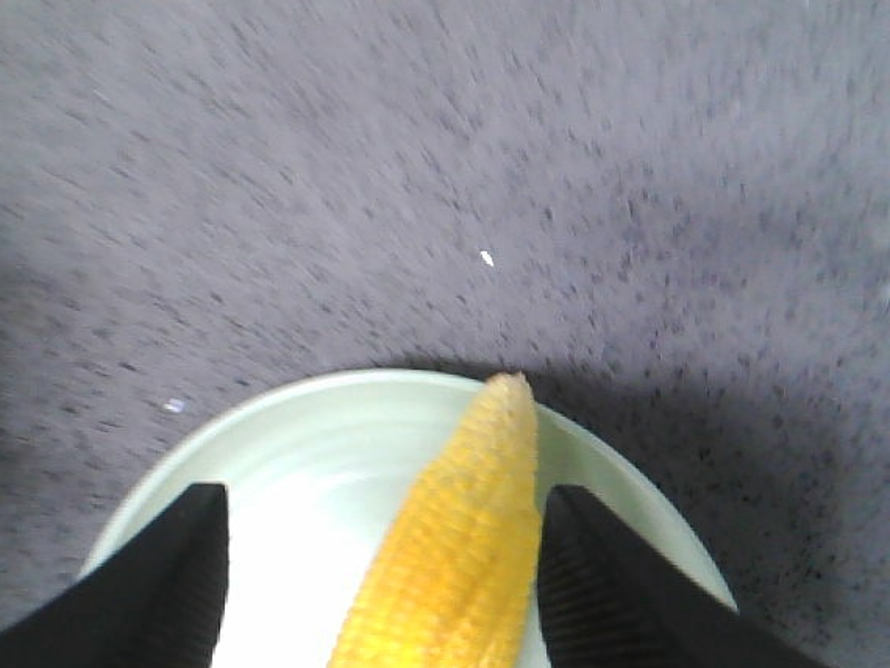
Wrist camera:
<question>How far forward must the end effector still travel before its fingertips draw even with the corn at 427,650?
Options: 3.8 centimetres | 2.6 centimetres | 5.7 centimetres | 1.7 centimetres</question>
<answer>5.7 centimetres</answer>
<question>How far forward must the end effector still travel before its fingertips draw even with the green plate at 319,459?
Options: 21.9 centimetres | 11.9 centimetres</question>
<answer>11.9 centimetres</answer>
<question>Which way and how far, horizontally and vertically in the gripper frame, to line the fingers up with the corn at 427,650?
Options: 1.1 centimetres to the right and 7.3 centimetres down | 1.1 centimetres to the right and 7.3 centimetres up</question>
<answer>1.1 centimetres to the right and 7.3 centimetres down</answer>
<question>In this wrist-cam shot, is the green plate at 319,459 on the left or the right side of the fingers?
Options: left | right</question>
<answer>left</answer>
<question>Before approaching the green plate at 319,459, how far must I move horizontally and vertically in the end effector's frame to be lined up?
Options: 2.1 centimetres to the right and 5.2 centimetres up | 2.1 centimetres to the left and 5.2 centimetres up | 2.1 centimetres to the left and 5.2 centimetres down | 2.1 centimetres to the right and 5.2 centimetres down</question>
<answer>2.1 centimetres to the left and 5.2 centimetres down</answer>
